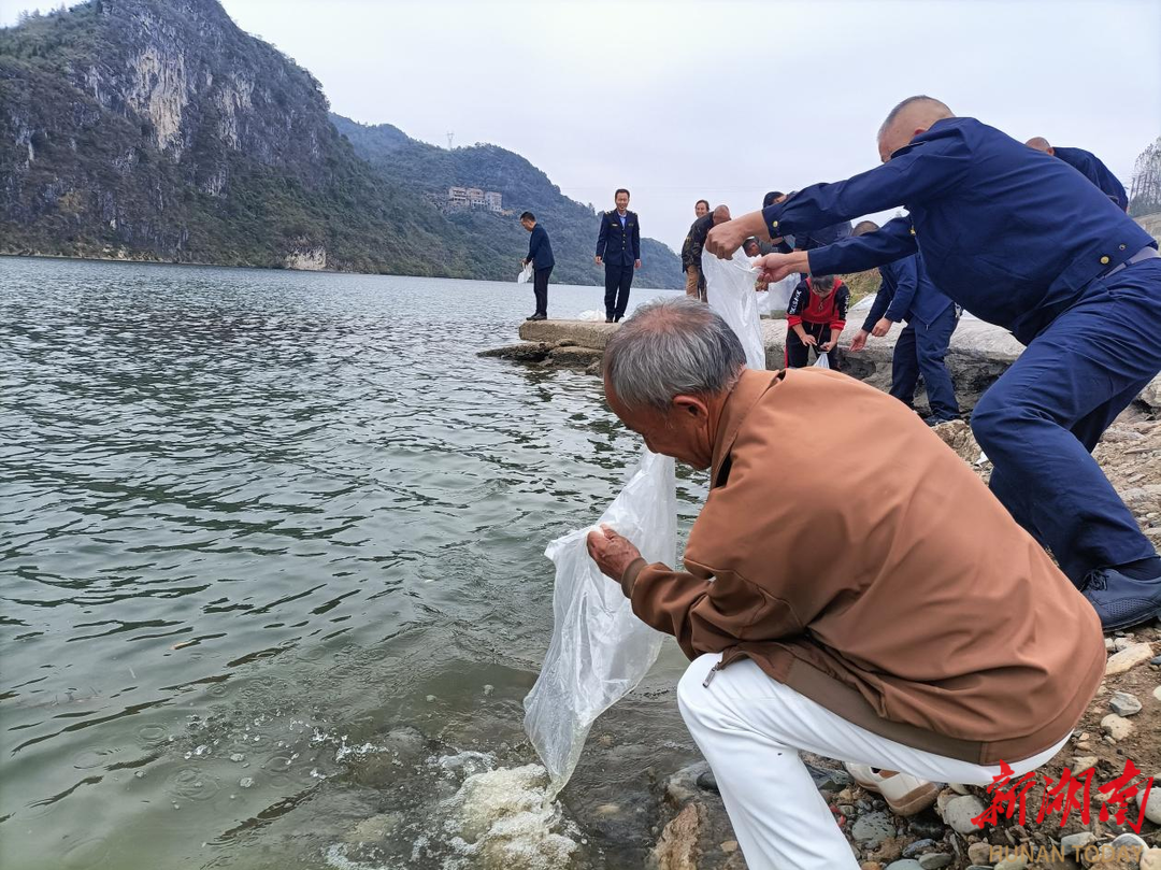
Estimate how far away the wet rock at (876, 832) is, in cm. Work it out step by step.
Opposite edges: (850, 830), (896, 830)
True span ≈ 13.4 cm
Span in the image = 896 − 850 = 46 px
Focal length ≈ 700 px
Distance from the camera = focal length × true span / span in the image = 700 × 13.4 / 46 = 203.9 cm
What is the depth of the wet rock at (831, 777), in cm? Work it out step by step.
Opposite edges: (804, 763), (852, 783)
True span ≈ 17.3 cm
Span in the image = √((852 − 804)² + (783 − 763)²) = 52 px
Distance from the camera = focal length × true span / span in the image = 700 × 17.3 / 52 = 232.9 cm
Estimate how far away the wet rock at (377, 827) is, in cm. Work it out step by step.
Opposite edges: (347, 840), (400, 818)
True span ≈ 19.6 cm
Span in the image = √((400 − 347)² + (840 − 818)²) = 57 px
Distance from the camera = focal length × true span / span in the image = 700 × 19.6 / 57 = 240.7 cm
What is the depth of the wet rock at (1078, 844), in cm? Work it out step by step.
Opposite edges: (1060, 845), (1097, 837)
True span ≈ 8.9 cm
Span in the image = √((1097 − 1060)² + (845 − 837)²) = 38 px
Distance from the camera = focal length × true span / span in the image = 700 × 8.9 / 38 = 163.9 cm
